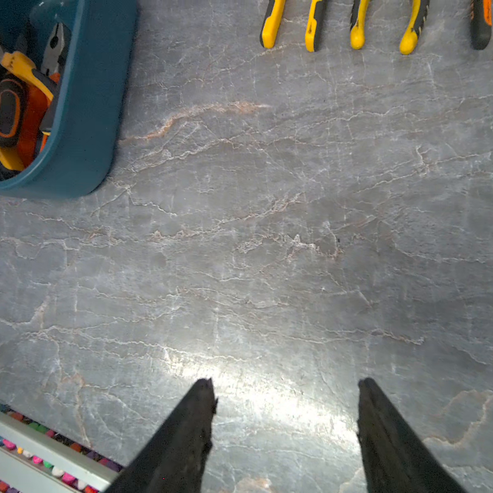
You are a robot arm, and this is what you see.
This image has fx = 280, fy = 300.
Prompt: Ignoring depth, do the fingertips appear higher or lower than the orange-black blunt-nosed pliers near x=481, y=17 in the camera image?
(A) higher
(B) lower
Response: B

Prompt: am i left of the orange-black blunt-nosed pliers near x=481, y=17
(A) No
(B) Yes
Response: B

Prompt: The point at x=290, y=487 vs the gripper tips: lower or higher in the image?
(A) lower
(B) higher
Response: A

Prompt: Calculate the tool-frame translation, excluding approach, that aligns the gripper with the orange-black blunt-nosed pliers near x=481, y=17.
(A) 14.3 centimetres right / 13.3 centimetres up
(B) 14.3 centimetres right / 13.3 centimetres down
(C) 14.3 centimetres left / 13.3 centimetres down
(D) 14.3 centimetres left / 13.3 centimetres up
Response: A

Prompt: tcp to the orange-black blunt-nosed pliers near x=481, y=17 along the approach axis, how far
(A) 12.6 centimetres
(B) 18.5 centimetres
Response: B

